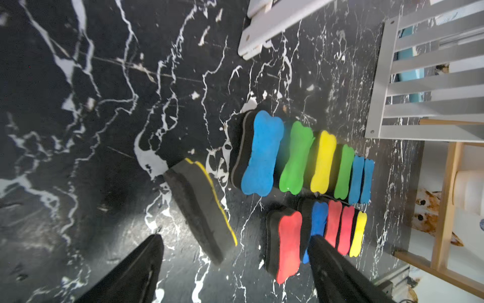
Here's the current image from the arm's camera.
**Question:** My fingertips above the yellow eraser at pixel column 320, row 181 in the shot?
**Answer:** no

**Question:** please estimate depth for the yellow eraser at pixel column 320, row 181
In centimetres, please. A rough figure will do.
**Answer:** 21

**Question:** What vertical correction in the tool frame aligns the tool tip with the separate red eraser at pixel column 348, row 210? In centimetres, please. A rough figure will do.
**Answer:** down 11

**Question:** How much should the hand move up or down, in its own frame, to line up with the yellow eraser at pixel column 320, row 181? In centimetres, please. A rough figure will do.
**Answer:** down 4

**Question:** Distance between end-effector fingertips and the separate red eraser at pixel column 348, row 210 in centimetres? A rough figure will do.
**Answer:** 23

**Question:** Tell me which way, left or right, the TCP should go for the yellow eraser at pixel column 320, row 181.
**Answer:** right

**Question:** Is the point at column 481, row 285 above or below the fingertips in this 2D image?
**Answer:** below

